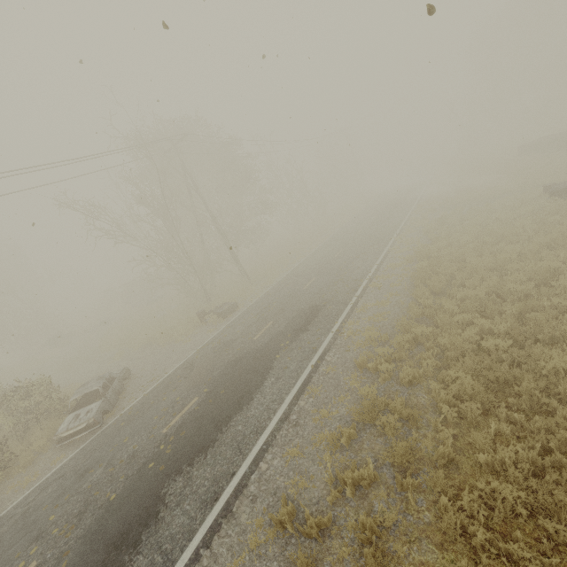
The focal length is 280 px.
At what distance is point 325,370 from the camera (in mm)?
9172

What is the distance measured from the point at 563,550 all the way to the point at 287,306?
11.7 meters

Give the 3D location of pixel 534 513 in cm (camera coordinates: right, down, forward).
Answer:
(374, 343, 423)

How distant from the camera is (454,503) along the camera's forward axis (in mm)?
4508

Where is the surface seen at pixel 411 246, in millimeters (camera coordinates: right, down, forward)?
(7648, -2197, 16938)

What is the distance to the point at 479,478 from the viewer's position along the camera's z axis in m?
4.90

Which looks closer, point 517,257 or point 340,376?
point 340,376

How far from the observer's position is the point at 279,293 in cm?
1736

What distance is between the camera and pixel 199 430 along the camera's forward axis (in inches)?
332

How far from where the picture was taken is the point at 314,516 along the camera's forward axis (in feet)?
17.5

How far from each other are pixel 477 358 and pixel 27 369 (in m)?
34.2

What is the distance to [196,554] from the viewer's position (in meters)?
5.41

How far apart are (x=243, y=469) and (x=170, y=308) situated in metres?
20.5

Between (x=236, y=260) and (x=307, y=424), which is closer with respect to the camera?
(x=307, y=424)

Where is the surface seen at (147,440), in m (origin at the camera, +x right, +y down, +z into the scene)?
(-4.26, 4.92, 8.88)

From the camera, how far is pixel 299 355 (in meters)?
10.2

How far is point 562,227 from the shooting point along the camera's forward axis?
1112 cm

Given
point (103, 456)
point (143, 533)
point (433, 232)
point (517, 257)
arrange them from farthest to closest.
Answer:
point (433, 232)
point (517, 257)
point (103, 456)
point (143, 533)

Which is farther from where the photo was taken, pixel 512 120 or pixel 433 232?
pixel 512 120

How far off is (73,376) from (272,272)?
15.7 metres

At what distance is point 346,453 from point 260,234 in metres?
28.8

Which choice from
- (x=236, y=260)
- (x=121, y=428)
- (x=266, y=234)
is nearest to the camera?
(x=121, y=428)
